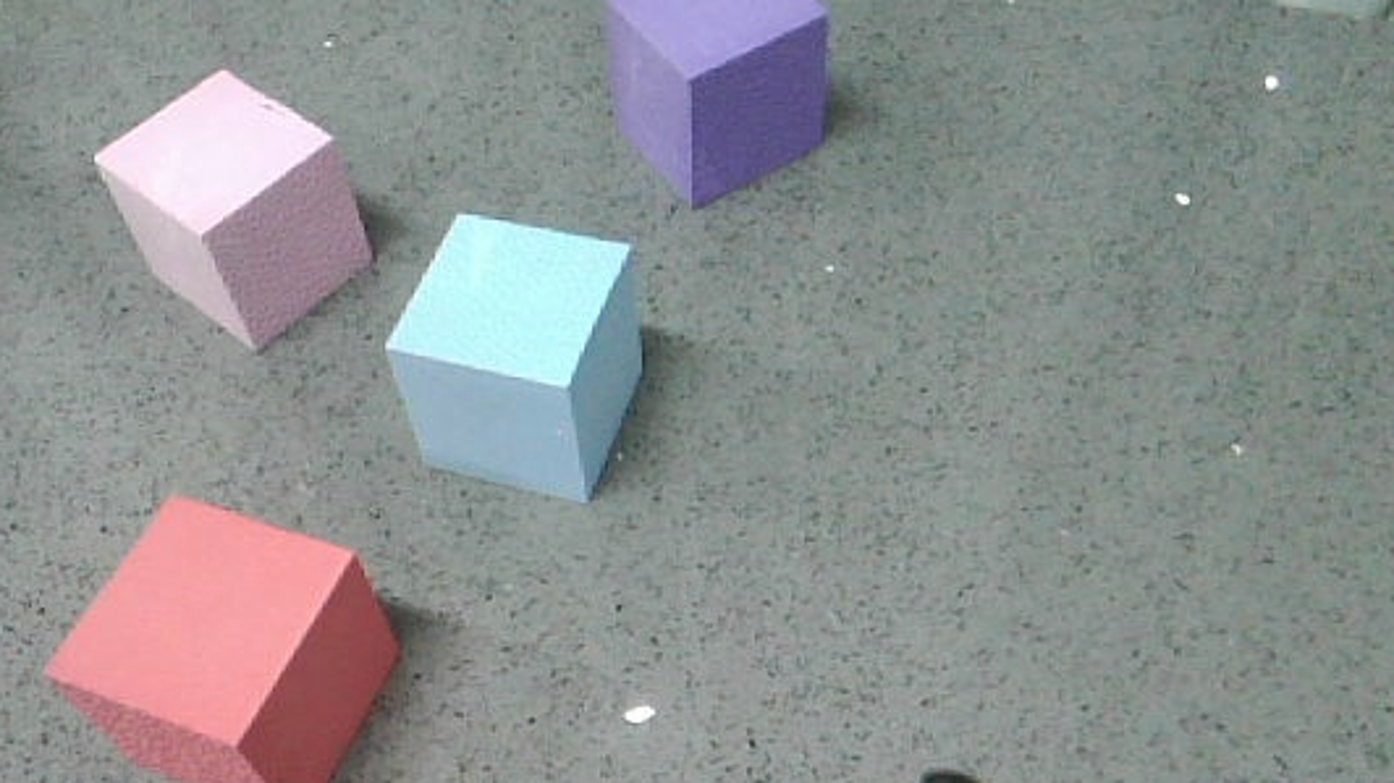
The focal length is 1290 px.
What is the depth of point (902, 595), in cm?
39.9
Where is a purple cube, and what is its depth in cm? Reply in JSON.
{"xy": [719, 40], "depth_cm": 45.8}
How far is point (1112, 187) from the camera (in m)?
0.49
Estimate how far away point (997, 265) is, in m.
0.47
